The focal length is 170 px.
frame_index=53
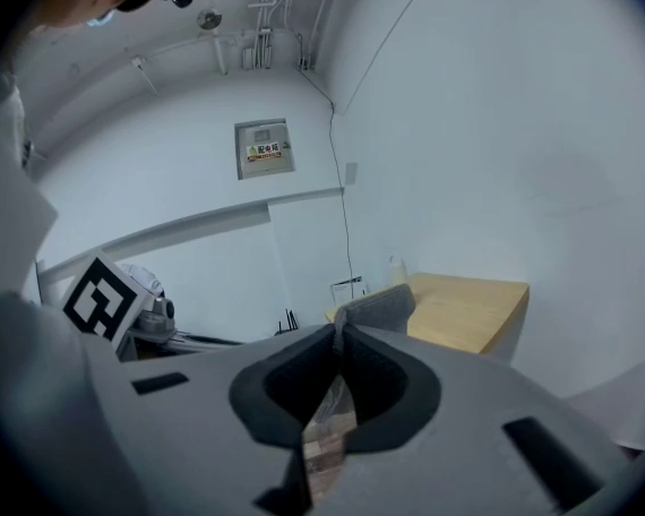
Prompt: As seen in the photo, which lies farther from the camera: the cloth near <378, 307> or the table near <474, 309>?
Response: table

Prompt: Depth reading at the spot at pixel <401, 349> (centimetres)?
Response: 7.3

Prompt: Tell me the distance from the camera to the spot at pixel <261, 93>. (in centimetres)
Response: 116.5

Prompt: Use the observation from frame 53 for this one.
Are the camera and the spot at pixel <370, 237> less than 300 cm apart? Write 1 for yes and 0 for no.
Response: 1

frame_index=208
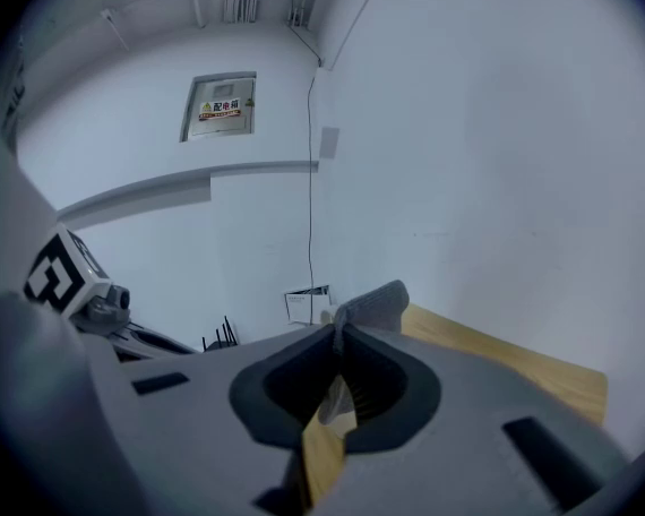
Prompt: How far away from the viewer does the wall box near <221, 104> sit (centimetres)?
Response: 77.6

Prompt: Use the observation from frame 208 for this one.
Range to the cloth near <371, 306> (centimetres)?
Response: 12.3

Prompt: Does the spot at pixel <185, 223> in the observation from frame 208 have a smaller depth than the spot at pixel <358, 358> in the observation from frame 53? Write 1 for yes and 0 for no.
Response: 0

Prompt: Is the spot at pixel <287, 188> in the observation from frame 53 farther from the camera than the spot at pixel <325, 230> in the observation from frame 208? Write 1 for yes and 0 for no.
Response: 1

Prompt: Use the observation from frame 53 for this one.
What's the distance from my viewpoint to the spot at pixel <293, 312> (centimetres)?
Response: 137.2

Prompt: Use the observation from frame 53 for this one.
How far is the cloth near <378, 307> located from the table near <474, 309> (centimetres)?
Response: 52.1

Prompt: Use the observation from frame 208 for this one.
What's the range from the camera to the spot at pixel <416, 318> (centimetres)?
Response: 46.5

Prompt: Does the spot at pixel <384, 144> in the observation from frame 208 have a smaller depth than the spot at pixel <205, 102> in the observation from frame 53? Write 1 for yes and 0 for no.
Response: 1

